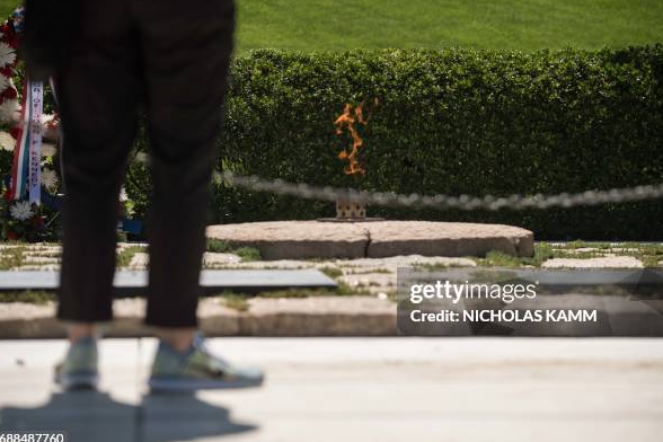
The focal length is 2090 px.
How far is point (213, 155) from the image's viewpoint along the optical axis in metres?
5.65

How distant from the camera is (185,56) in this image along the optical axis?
541 cm

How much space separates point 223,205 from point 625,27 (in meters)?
22.2

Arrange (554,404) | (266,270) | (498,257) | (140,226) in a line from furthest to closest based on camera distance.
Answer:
(140,226)
(498,257)
(266,270)
(554,404)

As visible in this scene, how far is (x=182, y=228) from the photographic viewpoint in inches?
217

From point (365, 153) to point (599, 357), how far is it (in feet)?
41.2

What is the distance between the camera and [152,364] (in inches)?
221

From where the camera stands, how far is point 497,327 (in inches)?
299

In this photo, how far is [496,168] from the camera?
63.0ft

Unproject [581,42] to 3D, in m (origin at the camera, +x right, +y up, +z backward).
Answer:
(4.53, 3.24, -37.90)

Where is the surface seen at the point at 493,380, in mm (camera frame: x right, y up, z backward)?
(449, -443, -5792)

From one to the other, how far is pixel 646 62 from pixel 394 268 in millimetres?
8660

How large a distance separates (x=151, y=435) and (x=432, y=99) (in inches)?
577

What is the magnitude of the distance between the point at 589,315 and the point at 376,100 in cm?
1136

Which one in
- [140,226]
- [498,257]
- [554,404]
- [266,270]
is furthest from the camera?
[140,226]

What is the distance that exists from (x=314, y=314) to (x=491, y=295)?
3.17 ft

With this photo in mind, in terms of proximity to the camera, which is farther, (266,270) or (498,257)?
(498,257)

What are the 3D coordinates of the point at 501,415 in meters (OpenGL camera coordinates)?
(0.40, -0.46, -4.96)

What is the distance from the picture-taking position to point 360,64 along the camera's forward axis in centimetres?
1902

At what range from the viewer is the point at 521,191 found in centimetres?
1931

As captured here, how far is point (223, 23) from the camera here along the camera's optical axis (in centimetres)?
546

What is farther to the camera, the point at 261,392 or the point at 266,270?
the point at 266,270

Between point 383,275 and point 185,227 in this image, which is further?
point 383,275
